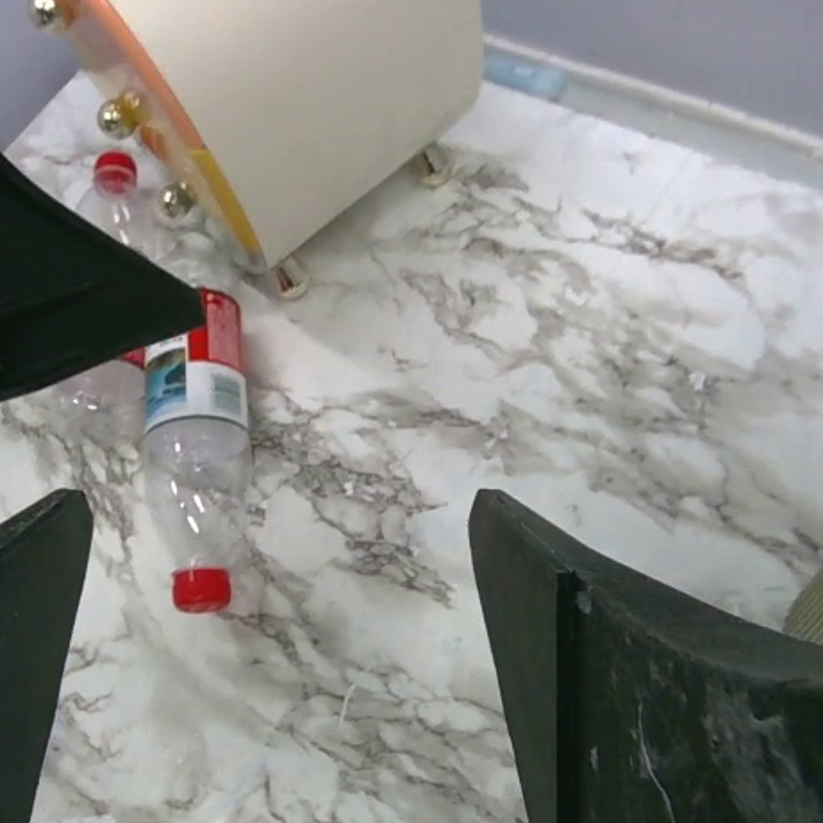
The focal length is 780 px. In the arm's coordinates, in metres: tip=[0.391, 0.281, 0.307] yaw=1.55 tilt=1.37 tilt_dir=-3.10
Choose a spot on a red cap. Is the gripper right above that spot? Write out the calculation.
Red cap: at (202, 582)
Spot straight below the gripper: (459, 695)
Offset right in the image ≈ -0.126 m
Offset up in the image ≈ 0.058 m
Image right, in the arm's axes = (cos(yaw), sin(yaw)) = (cos(1.55), sin(1.55)) = (0.021, 1.000)
Image up, in the arm's axes = (-sin(yaw), cos(yaw)) = (-1.000, 0.021)
Move = offset right * image right + offset up * image up = -0.126 * (0.021, 1.000) + 0.058 * (-1.000, 0.021) = (-0.061, -0.125) m
Goal = tip + move = (0.391, 0.281) + (-0.061, -0.125) = (0.330, 0.156) m
Distance to move = sqrt((-0.061)^2 + (-0.125)^2) = 0.139 m
Lined up (within 0.02 m)? 0.139 >= 0.02, so no
